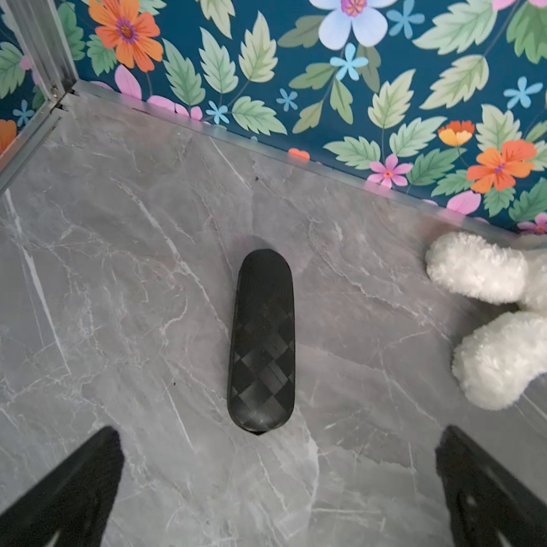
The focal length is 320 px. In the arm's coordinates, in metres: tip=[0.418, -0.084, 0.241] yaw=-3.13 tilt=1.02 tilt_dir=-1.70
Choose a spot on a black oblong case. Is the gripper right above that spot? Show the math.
Black oblong case: at (262, 341)
Where the gripper would land: (226, 457)
Error right in the image ≈ 0.021 m
Error up in the image ≈ 0.086 m
Image right, in the arm's axes = (cos(yaw), sin(yaw)) = (cos(-3.13), sin(-3.13)) = (-1.000, -0.012)
Image up, in the arm's axes = (-sin(yaw), cos(yaw)) = (0.012, -1.000)
Move = error right × image right + error up × image up = 0.021 × (-1.000, -0.012) + 0.086 × (0.012, -1.000) = (-0.020, -0.086) m
Goal = tip + move = (0.418, -0.084) + (-0.020, -0.086) = (0.398, -0.170) m
Length of the move = √((-0.020)² + (-0.086)²) = 0.088 m
Lined up (within 0.02 m)? 0.088 ≥ 0.02, so no
